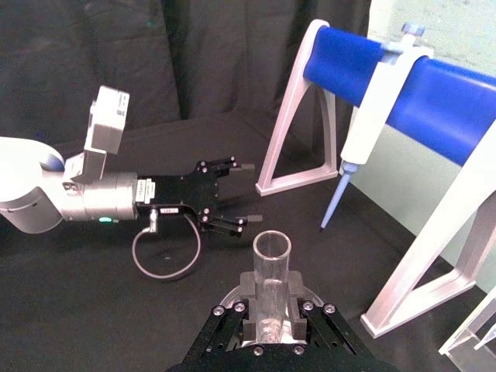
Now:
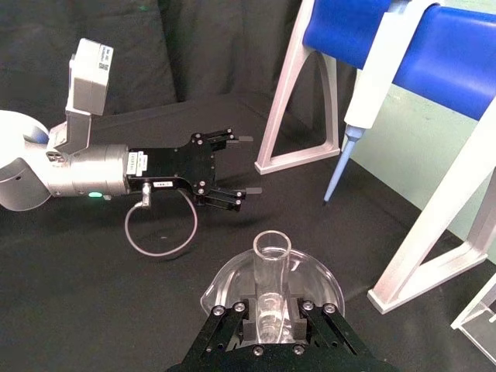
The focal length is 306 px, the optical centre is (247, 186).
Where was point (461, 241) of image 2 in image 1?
[451, 267]
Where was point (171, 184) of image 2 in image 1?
[177, 210]
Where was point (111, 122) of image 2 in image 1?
hidden
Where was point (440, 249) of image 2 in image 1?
[432, 274]
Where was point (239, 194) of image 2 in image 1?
[240, 222]
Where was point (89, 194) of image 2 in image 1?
[99, 219]
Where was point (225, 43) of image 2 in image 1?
[229, 64]
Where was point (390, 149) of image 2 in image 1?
[388, 169]
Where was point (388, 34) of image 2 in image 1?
[382, 82]
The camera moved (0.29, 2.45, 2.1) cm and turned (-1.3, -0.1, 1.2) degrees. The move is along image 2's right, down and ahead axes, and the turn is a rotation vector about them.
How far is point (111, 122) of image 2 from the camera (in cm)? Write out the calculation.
Match in image 1: hidden, so can't triangulate
Estimated depth ~ 67.5 cm
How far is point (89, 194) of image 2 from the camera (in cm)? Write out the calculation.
Match in image 1: (99, 219)
Lens distortion: small
With the camera's turn undone = (99, 219) rotated by (1.3, 0.1, -1.2) degrees = (101, 215)
Disparity in y = 215 - 194 = 21 px
Pixels from centre = 215 - 186 = 29 px
Depth = (focal length * move down - pixels from centre * move ahead) / disparity = (306 * 2.45 - 29 * 2.1) / 21 = (749.7 - 60.9) / 21 = 688.8 / 21 = 32.8 cm
